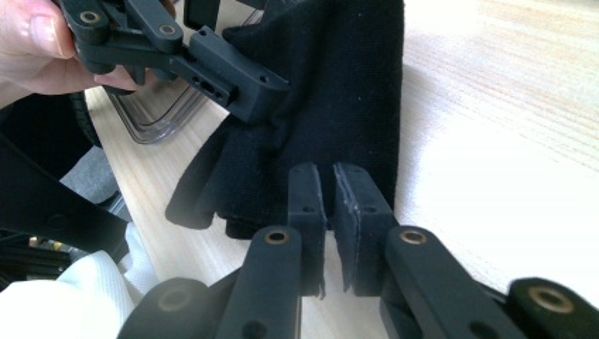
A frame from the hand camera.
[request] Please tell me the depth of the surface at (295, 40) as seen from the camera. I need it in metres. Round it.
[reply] 0.10
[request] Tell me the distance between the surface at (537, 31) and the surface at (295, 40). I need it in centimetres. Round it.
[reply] 9
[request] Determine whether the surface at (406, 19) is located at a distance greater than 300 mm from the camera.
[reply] No.
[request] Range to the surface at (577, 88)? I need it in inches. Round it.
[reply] 4
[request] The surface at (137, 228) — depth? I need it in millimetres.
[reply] 175
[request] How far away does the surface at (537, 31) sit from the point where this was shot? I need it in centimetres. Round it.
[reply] 11
